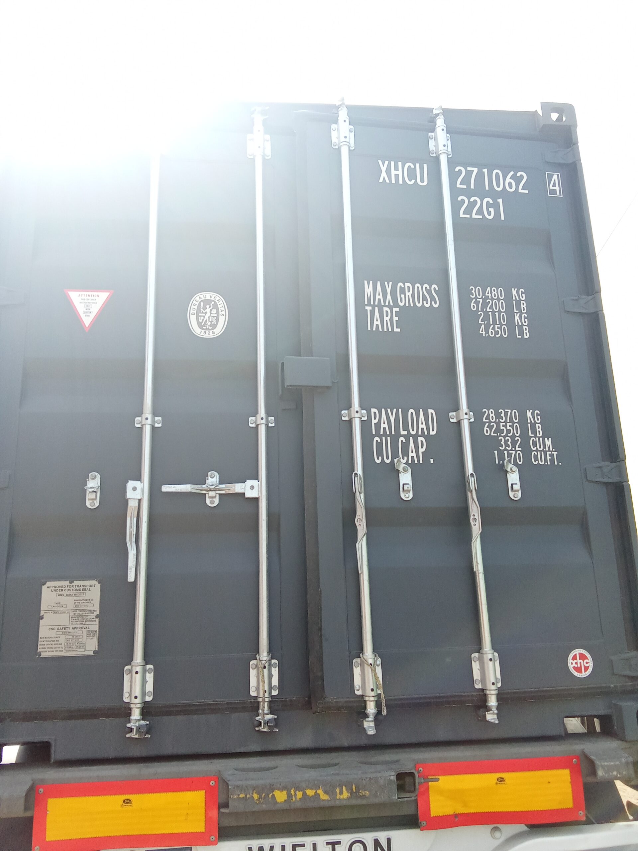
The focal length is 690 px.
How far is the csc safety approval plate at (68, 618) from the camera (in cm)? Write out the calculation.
Endpoints: (67, 580), (67, 656)
Physical size ≈ 25.9 cm
Size in the image = 656 - 580 = 76 px
Distance = focal length * physical size / size in the image = 690 * 25.9 / 76 = 235.1 cm
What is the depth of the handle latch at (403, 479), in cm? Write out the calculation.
Endpoints: (399, 457), (407, 500)
Physical size ≈ 15.9 cm
Size in the image = sqrt((407 - 399)^2 + (500 - 457)^2) = 44 px
Distance = focal length * physical size / size in the image = 690 * 15.9 / 44 = 249.3 cm
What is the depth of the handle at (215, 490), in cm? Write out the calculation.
Endpoints: (161, 487), (259, 493)
Physical size ≈ 35.4 cm
Size in the image = sqrt((259 - 161)^2 + (493 - 487)^2) = 98 px
Distance = focal length * physical size / size in the image = 690 * 35.4 / 98 = 249.2 cm
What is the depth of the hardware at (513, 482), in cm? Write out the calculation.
Endpoints: (508, 459), (515, 500)
Physical size ≈ 15.3 cm
Size in the image = sqrt((515 - 508)^2 + (500 - 459)^2) = 42 px
Distance = focal length * physical size / size in the image = 690 * 15.3 / 42 = 251.4 cm
